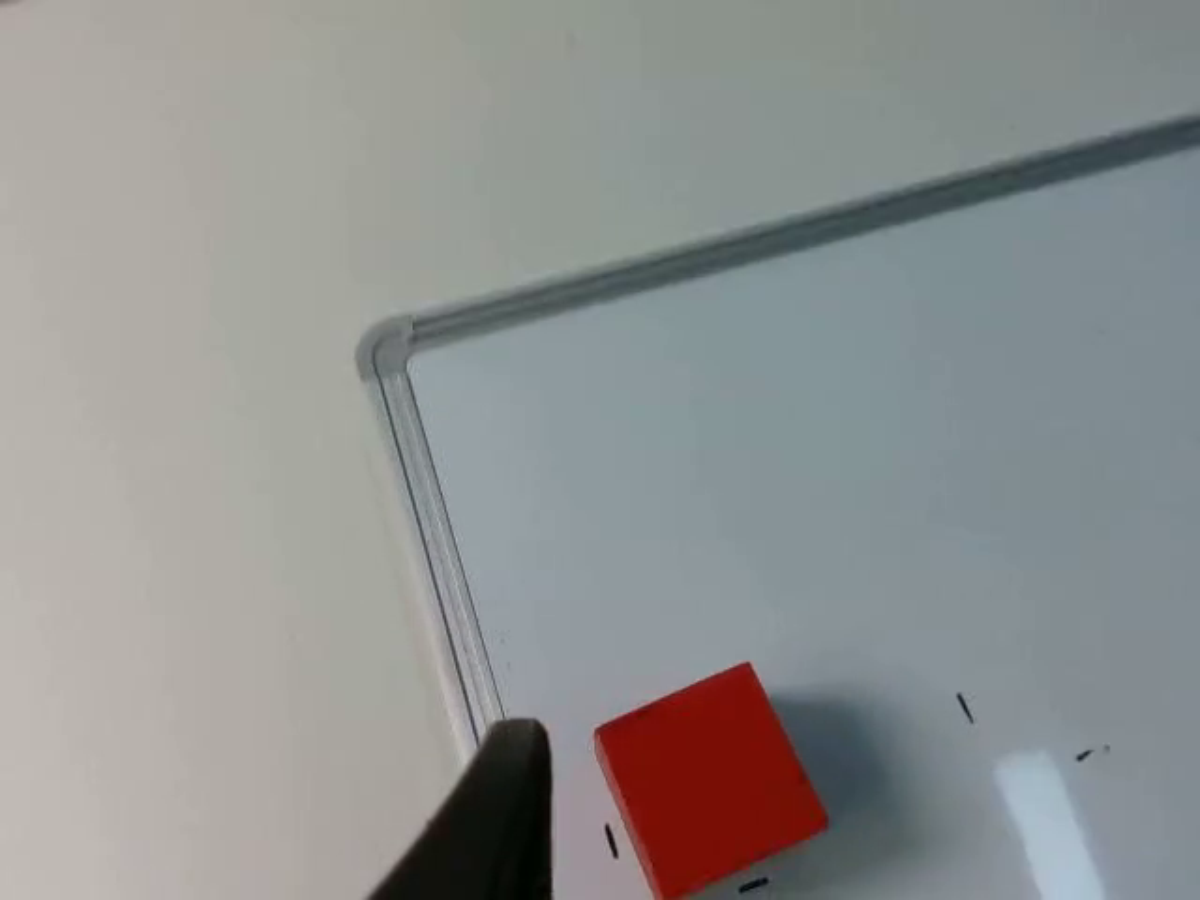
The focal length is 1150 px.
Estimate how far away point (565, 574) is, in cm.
39.1
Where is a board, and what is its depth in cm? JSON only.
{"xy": [869, 450], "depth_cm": 41.5}
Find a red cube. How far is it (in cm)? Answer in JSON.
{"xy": [705, 777], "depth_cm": 30.9}
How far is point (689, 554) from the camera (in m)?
0.395
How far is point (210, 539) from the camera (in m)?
0.398
